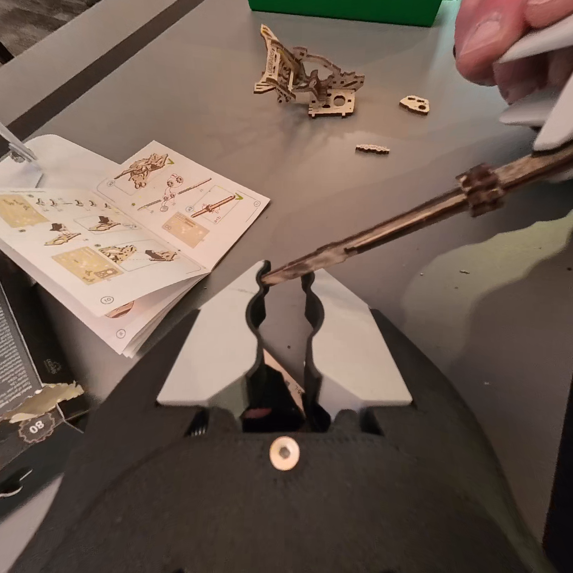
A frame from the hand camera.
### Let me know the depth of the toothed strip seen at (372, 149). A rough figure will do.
24 cm

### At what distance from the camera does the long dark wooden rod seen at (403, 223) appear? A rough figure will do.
8 cm

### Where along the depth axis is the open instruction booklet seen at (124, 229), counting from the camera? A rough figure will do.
21 cm

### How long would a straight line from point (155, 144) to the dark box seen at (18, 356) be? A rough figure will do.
23 cm

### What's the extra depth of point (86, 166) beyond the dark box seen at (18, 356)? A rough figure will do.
10 cm

